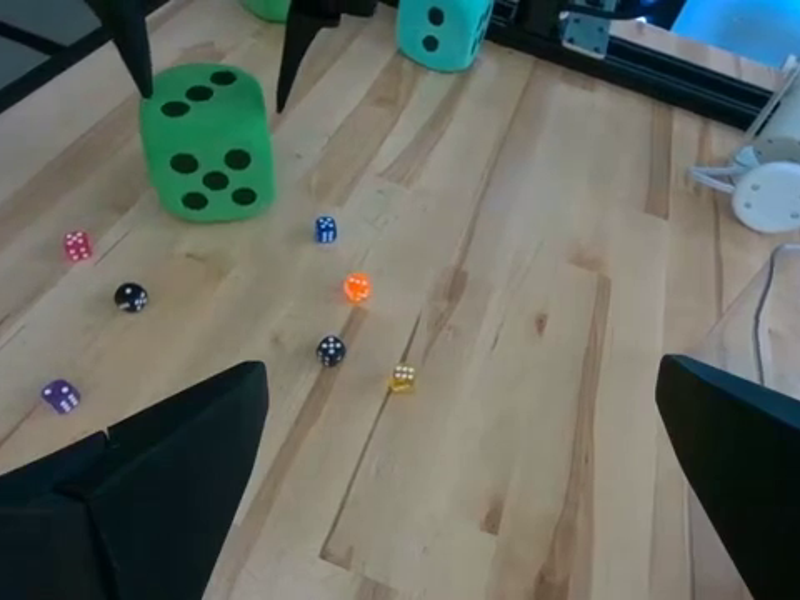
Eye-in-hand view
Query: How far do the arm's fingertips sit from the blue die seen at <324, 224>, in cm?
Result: roughly 30.5 centimetres
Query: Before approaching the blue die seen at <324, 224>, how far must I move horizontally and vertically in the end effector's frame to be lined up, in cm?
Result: left 8.3 centimetres, down 3.4 centimetres
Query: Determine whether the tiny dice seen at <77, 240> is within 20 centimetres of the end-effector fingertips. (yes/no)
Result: no
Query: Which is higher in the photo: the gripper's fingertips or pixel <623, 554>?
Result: the gripper's fingertips
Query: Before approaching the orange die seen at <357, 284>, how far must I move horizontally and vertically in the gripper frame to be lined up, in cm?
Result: left 5.6 centimetres, down 6.7 centimetres
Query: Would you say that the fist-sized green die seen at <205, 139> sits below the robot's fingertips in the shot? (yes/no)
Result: no
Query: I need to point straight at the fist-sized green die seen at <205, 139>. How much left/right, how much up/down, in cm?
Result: left 14.6 centimetres, up 2.9 centimetres
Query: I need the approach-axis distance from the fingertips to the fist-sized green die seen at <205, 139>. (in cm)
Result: roughly 25.1 centimetres
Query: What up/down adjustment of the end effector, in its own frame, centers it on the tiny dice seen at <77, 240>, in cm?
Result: down 3.3 centimetres
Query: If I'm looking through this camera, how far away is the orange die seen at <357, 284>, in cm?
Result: roughly 36.9 centimetres
